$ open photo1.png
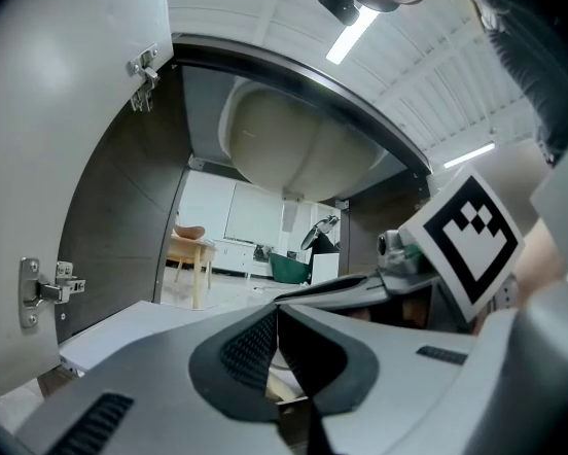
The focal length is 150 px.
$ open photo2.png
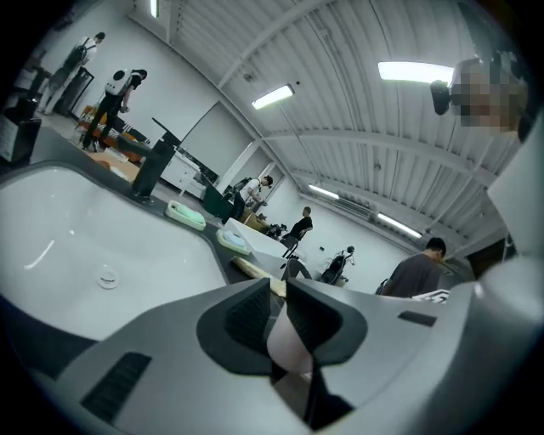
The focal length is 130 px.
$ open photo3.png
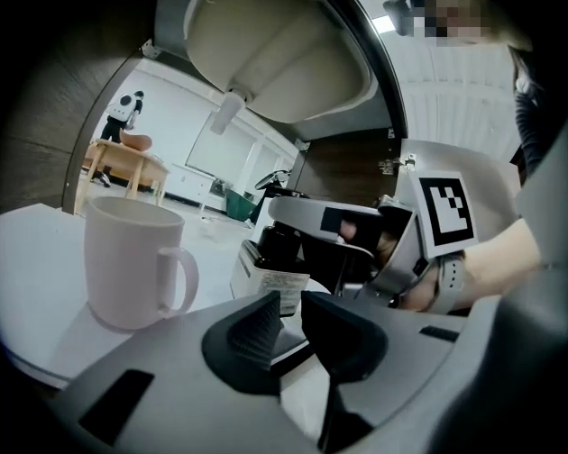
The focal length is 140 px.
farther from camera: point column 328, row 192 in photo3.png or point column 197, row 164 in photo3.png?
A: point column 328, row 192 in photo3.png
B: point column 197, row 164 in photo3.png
B
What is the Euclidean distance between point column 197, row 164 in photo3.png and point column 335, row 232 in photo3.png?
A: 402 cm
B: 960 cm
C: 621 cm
A
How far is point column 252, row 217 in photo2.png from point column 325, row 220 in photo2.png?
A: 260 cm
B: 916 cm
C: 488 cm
A
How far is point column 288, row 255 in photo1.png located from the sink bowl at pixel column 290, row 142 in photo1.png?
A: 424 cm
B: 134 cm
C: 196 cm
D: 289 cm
A
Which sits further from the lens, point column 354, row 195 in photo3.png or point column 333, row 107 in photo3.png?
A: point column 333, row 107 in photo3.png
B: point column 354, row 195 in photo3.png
B
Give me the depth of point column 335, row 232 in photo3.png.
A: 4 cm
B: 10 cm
B
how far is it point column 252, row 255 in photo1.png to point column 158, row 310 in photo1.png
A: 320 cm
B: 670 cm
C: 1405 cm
A
